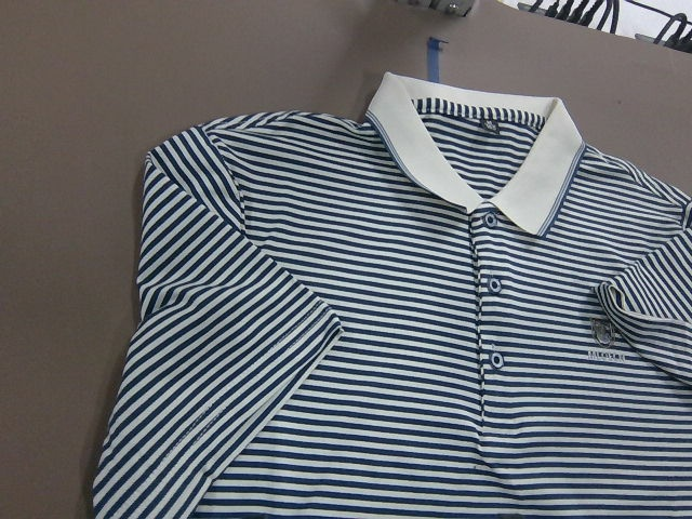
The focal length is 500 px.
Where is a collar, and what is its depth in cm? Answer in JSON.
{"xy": [530, 200], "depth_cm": 40.0}
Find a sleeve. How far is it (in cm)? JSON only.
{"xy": [231, 334], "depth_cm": 29.2}
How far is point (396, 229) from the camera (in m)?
0.356
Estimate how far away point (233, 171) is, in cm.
33.8
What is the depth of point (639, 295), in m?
0.393
